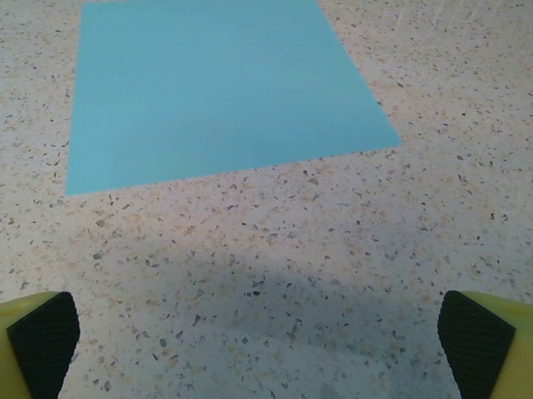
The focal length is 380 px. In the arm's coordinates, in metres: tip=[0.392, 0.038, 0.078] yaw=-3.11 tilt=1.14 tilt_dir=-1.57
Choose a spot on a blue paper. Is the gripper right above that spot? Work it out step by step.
Blue paper: pixel (217, 83)
Spot straight below the gripper: (246, 372)
Offset right in the picture ≈ -0.022 m
Offset up in the picture ≈ 0.172 m
Picture right, in the arm's axes = (cos(yaw), sin(yaw)) = (cos(-3.11), sin(-3.11)) = (-1.000, -0.032)
Picture up, in the arm's axes = (-sin(yaw), cos(yaw)) = (0.032, -1.000)
Move = offset right × picture right + offset up × picture up = -0.022 × (-1.000, -0.032) + 0.172 × (0.032, -1.000) = (0.028, -0.171) m
Target = tip + move = (0.392, 0.038) + (0.028, -0.171) = (0.420, -0.133) m
Length of the move = √(0.028² + (-0.171)²) = 0.173 m
Lined up (within 0.02 m)? 0.173 ≥ 0.02, so no
